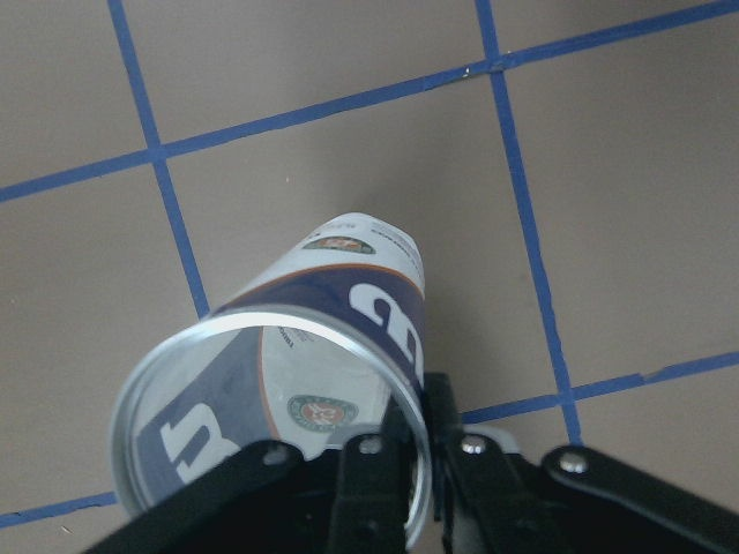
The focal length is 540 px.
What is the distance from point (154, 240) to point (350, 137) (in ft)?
0.530

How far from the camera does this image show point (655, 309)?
0.386 m

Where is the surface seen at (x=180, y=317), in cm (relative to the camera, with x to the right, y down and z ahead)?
(-14.7, 3.2, 40.1)

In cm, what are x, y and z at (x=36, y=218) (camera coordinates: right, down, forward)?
(-25.2, -4.1, 39.6)

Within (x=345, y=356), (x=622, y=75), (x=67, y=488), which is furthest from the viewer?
(x=67, y=488)

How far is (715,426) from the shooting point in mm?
394

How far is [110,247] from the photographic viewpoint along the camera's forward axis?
397 millimetres

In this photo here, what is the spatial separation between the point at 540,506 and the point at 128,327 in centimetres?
38.1

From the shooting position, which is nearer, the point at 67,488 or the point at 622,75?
the point at 622,75

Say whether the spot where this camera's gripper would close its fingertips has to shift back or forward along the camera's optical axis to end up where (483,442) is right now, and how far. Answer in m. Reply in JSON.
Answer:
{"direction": "back", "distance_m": 0.043}

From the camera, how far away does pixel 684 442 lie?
1.301 feet

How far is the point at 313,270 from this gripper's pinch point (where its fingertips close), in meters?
0.053

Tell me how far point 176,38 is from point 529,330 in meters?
0.325

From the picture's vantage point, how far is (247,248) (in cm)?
39.3

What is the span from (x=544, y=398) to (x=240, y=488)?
33.7cm

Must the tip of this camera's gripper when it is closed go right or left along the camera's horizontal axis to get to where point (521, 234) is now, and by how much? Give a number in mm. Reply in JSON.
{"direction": "right", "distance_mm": 90}

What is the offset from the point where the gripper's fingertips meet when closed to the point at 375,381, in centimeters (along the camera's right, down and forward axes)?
(-1.3, 0.4, 5.5)

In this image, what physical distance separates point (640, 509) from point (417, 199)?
306mm

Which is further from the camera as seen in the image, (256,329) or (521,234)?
(521,234)

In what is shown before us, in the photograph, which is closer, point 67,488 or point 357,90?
point 357,90

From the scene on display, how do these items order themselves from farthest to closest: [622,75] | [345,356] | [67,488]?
[67,488] → [622,75] → [345,356]

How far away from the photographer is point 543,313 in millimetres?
390

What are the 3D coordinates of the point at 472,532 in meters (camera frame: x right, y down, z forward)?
(0.016, 0.045, 0.093)

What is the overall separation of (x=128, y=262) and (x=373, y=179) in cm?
19.0

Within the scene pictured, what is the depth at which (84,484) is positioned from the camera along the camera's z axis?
1.376 ft

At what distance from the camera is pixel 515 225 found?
383 mm

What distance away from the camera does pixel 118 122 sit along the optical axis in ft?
1.265
